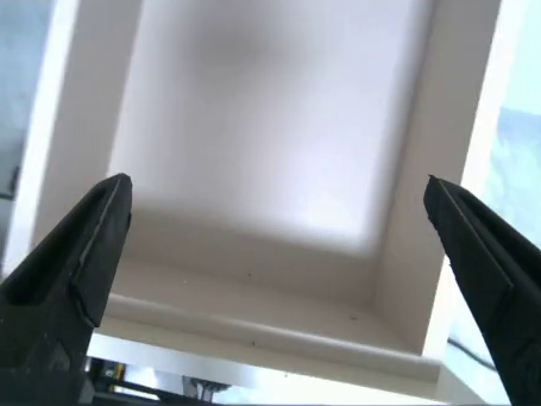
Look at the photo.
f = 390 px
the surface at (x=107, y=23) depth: 36.4 cm
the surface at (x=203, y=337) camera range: 29.7 cm
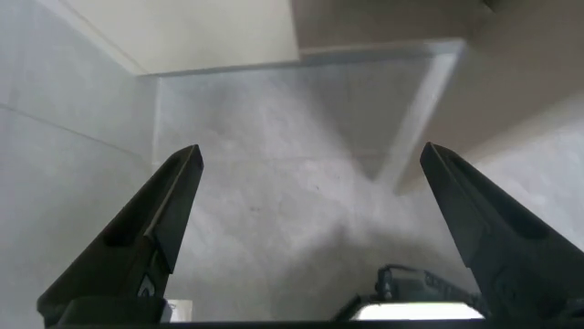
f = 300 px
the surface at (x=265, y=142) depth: 83.4 cm
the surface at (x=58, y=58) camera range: 55.8 cm
